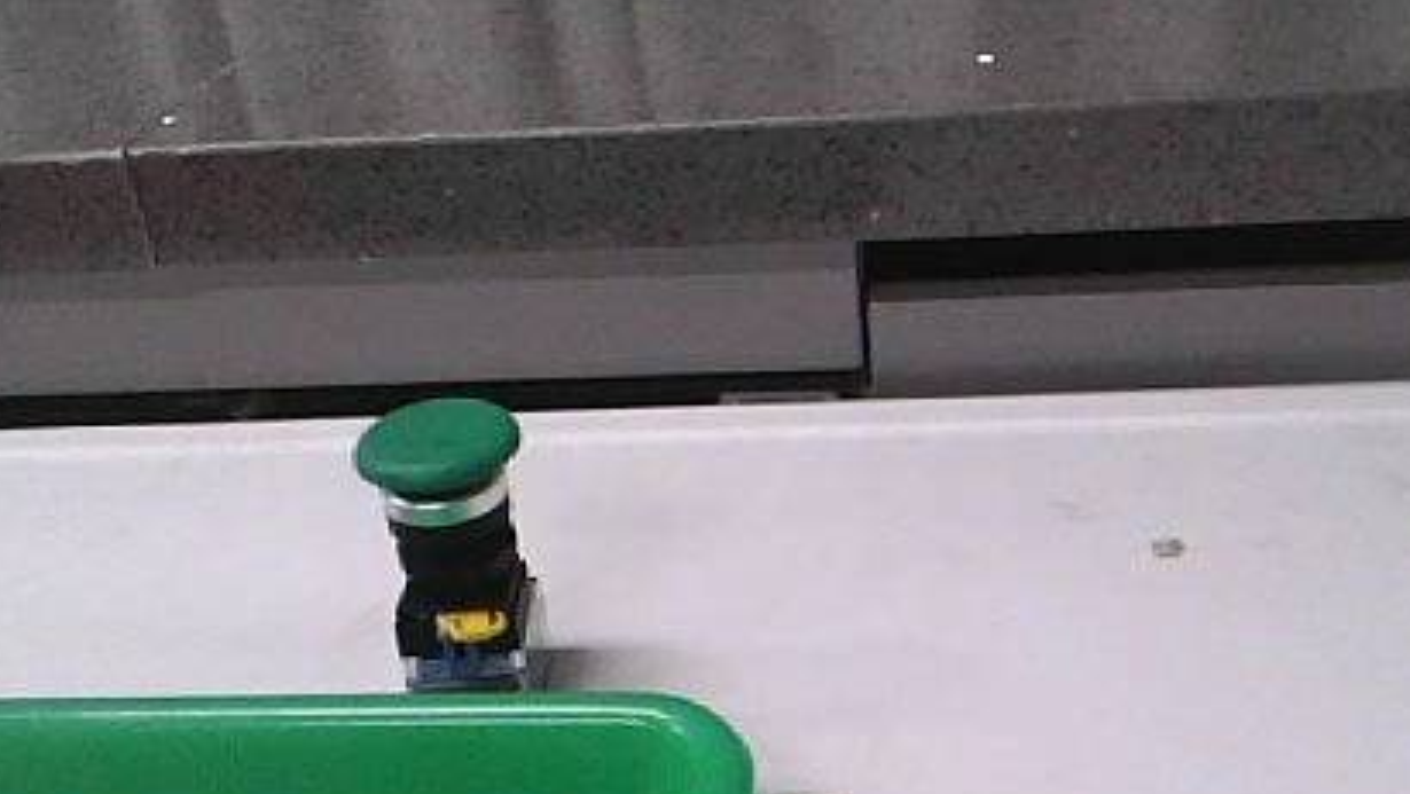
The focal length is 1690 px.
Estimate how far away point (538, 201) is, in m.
0.52
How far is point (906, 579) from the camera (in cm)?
46.3
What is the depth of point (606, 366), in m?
0.57
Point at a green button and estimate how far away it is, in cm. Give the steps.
Location: (435, 448)
Edge pixels: (359, 448), (517, 448)
Size in pixels = 517 - 359 = 158 px
Real size ~ 3.6 cm
Distance from the camera = focal length * real size / size in pixels = 1690 * 3.6 / 158 = 38.5 cm
